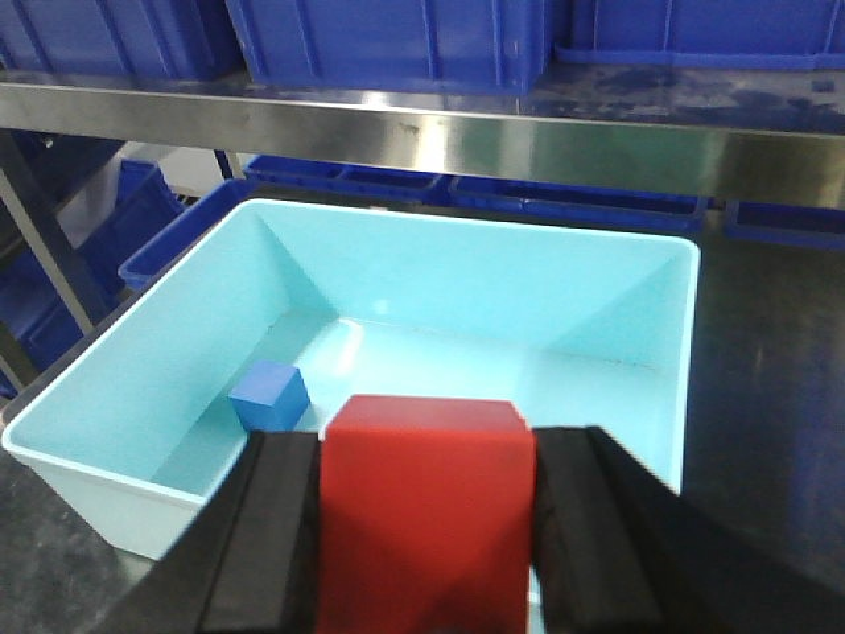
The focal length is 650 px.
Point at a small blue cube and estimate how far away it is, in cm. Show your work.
Location: (268, 394)
Edge pixels: (229, 396), (308, 396)
Apparent span = 308 - 229 = 79 px
Physical span ≈ 5.2 cm
Depth = focal length × physical span / apparent span = 650 × 5.2 / 79 = 42.8 cm
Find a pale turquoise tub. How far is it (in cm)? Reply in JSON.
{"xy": [78, 443], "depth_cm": 36.3}
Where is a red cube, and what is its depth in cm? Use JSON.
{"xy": [427, 536], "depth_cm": 10.1}
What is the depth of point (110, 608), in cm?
35.6
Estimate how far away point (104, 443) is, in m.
0.379
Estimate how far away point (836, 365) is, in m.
0.436
